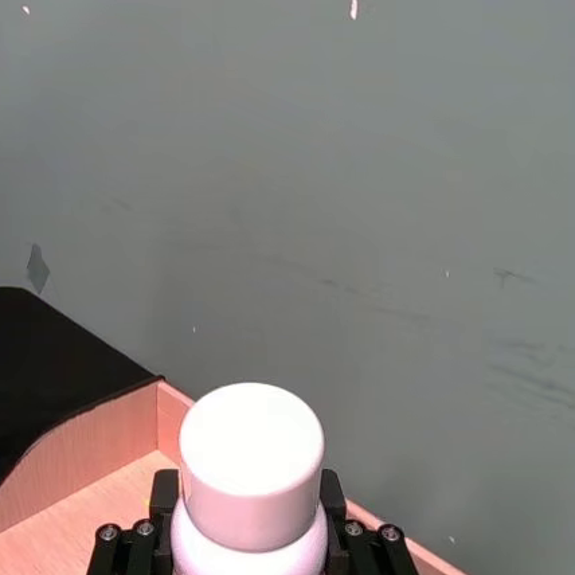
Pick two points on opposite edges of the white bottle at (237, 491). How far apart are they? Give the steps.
Actual size ≈ 3.2 cm
Endpoints: (181, 494), (318, 489)
Apparent size = √((318 - 181)² + (494 - 489)²) = 137 px
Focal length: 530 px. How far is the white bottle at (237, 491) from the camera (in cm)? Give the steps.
Depth = focal length · actual size / apparent size = 530 · 3.2 / 137 = 12.4 cm
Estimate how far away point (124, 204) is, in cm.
57.6
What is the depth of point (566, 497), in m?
0.326
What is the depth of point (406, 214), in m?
0.348
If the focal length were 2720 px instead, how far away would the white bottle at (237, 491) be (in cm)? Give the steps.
Depth = focal length · actual size / apparent size = 2720 · 3.2 / 137 = 63.5 cm
